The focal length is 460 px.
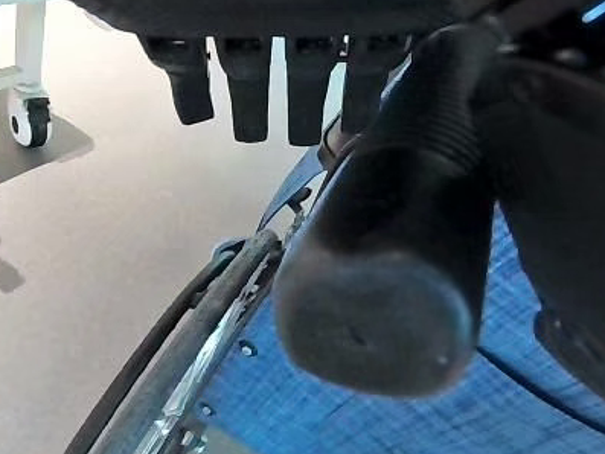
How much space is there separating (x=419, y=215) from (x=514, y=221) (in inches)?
0.74

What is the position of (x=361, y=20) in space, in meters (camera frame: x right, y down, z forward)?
(0.009, -0.031, 0.066)

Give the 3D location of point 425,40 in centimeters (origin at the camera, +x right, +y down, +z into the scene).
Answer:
(2.8, -4.3, 10.4)

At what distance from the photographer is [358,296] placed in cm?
6.3

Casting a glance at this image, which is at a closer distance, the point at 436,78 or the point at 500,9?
the point at 500,9

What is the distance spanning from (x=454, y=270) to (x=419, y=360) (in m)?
0.030

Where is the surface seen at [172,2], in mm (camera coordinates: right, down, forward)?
(-18, -31, 62)

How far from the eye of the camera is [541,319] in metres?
0.080

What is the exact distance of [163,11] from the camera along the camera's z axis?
6.4 cm

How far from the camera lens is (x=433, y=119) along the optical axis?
0.082 m

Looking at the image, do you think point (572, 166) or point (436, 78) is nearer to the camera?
point (572, 166)

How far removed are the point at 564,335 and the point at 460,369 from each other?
0.058 feet

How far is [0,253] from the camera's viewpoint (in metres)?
0.718

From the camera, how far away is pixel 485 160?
7.4cm

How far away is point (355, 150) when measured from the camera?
0.278ft

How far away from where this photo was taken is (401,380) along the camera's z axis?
0.089m

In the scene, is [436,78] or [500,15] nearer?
[500,15]

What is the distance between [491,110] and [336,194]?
0.084ft

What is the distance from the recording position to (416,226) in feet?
0.209

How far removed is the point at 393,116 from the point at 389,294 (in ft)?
0.127
